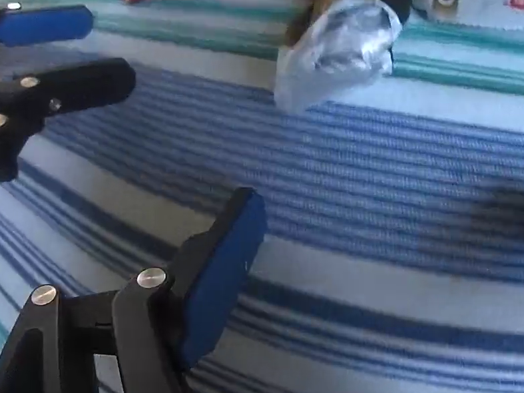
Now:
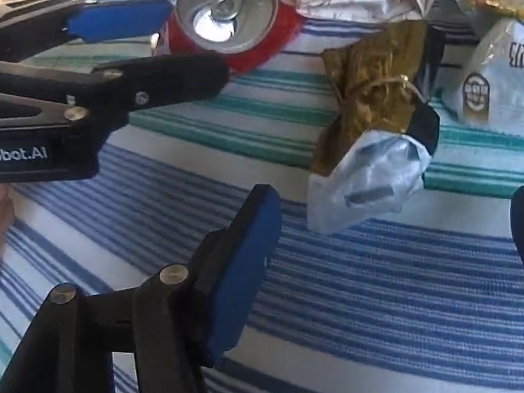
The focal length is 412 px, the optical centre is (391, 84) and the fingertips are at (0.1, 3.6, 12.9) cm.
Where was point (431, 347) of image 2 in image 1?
[398, 232]
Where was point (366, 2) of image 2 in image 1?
out of view
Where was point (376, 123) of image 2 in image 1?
out of view
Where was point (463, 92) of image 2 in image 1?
out of view
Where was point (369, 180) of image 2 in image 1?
[340, 43]
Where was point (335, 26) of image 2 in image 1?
out of view
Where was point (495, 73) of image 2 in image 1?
out of view
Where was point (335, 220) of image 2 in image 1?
[302, 91]
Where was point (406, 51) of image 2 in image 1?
out of view
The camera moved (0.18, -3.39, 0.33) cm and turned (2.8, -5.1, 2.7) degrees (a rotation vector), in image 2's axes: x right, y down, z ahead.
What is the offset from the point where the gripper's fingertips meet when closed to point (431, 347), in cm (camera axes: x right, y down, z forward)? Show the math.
Same point in image 1: (398, 232)
Lens distortion: too large to triangulate
Estimated depth ~ 11.0 cm
Right of the camera ~ 1.3 cm
Down from the camera ~ 8.3 cm
From the fingertips = (right, down, depth) - fingertips = (1.3, 8.3, 11.0) - (0.1, 3.6, 12.9) = (1.2, 4.7, -1.9) cm
Is that point where the fingertips would close? no
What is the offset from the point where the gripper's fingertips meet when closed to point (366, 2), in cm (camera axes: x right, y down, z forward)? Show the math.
Same point in image 1: out of view, so can't triangulate
Estimated depth ~ 18.4 cm
Right of the camera = (x - centre x) * depth / focal length = (366 - 391) * 18.4 / 412 = -1.1 cm
Down from the camera = (y - centre y) * depth / focal length = (2 - 84) * 18.4 / 412 = -3.7 cm
From the fingertips = (right, down, depth) - fingertips = (-1.1, -3.7, 18.4) - (0.1, 3.6, 12.9) = (-1.2, -7.3, 5.5) cm
Is that point where the fingertips would close? no
